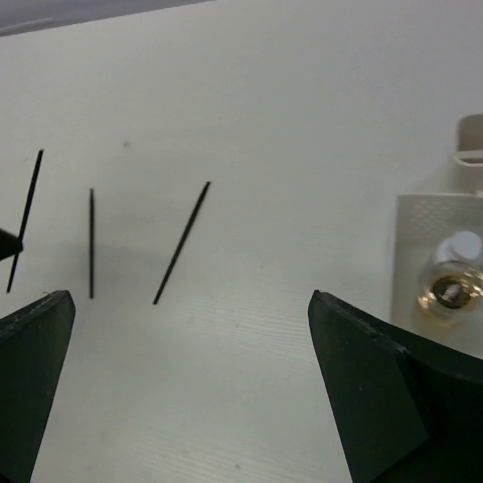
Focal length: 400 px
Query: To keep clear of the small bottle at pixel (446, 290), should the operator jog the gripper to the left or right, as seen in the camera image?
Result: Left
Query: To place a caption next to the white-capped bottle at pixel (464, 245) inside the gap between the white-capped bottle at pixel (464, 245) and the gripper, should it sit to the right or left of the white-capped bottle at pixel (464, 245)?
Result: Left
